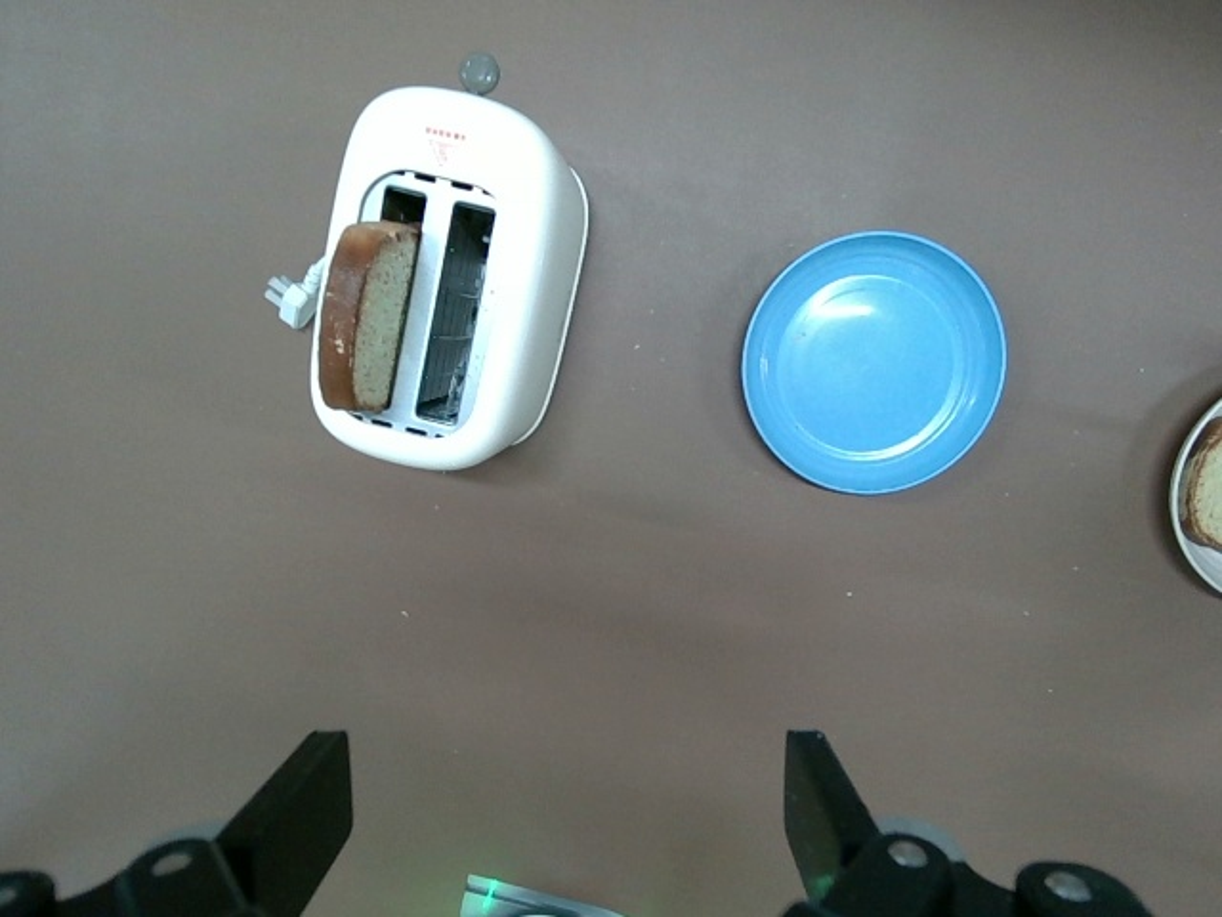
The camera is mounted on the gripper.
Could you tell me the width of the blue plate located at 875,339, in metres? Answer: 0.197 metres
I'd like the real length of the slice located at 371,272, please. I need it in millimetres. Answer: 101 millimetres
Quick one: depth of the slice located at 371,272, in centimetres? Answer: 37.6 centimetres
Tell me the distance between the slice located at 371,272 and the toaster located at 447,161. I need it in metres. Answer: 0.090 metres
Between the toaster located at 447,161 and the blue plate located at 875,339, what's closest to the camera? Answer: the toaster
